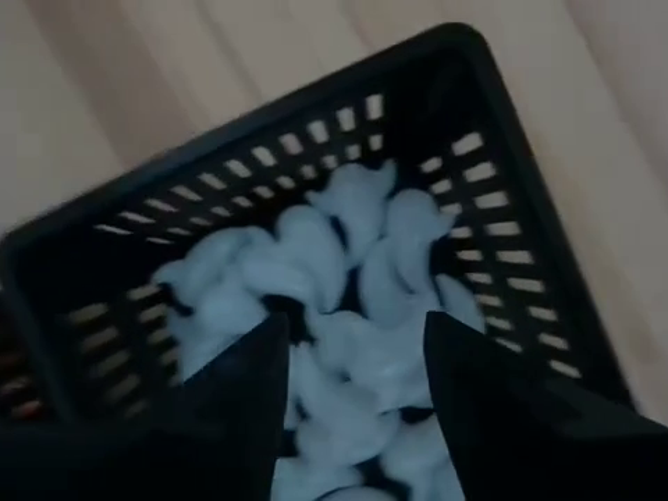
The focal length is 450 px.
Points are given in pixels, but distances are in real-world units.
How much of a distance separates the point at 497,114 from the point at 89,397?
0.110m

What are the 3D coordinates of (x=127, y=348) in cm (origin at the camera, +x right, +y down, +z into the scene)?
(-5.7, 2.7, 12.1)

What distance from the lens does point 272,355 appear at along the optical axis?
0.085m

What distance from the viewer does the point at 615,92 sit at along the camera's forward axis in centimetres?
14.0

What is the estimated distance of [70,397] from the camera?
0.099 meters

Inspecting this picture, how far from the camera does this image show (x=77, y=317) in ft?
0.349

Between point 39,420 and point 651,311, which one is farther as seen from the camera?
point 651,311

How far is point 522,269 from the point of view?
10.4 centimetres

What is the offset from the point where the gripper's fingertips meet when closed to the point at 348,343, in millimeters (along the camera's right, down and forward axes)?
(0, 8, 23)

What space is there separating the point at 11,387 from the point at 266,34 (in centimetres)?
12.3

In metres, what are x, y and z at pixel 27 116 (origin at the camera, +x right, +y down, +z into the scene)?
(-0.102, -0.045, 0.144)

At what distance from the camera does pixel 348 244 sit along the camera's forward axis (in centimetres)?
13.3

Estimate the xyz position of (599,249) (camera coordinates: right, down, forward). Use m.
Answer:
(0.082, 0.000, 0.143)

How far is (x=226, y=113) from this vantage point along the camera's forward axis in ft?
0.468

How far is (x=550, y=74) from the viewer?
140 mm

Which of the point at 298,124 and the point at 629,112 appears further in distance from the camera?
the point at 629,112

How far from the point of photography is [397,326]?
13.2 centimetres

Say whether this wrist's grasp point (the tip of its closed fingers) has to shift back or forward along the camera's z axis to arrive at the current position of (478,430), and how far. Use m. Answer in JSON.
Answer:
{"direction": "back", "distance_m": 0.030}

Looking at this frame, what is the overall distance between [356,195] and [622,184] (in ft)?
0.271

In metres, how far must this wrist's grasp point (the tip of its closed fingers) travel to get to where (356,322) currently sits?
0.023

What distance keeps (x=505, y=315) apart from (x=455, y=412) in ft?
0.136

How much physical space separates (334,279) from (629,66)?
0.109 metres

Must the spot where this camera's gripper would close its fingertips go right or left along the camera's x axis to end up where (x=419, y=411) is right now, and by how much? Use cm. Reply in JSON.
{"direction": "right", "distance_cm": 2.1}

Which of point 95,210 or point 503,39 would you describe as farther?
point 503,39
